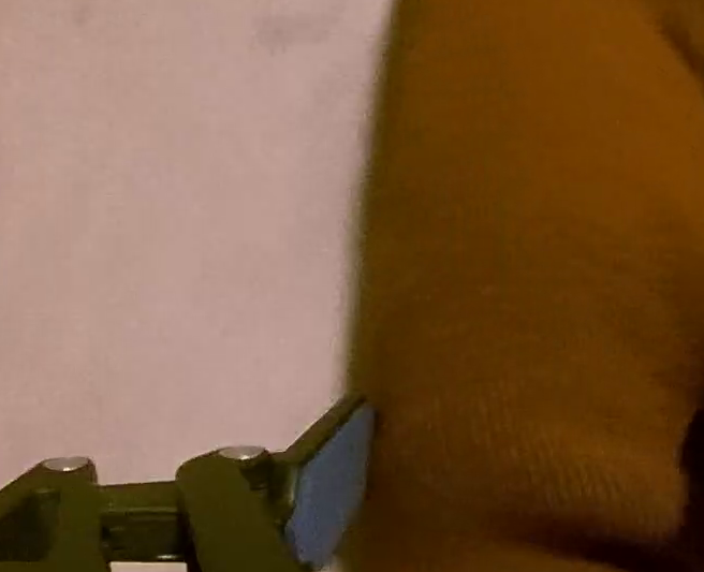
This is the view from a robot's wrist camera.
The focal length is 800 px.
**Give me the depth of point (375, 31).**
about 10.2 in

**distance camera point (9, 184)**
about 8.2 in

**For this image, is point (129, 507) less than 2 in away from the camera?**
no

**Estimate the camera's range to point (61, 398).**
about 7.1 in

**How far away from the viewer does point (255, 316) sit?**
about 7.9 in

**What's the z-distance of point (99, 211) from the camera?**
about 8.3 in

